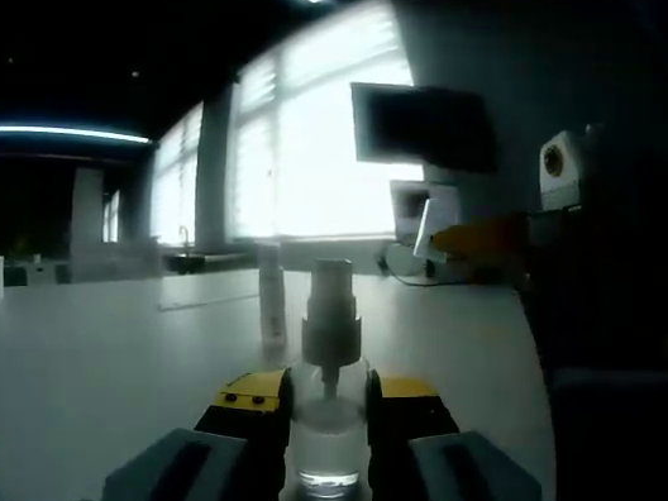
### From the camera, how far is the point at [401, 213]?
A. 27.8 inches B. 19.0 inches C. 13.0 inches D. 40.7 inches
D

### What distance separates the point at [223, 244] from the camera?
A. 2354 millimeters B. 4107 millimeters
A

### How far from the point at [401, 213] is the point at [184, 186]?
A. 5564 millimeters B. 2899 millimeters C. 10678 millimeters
B

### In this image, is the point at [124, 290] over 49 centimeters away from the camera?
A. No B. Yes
B

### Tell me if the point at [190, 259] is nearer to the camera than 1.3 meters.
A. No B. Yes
A

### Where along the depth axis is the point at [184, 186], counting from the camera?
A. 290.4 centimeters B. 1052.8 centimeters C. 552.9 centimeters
A

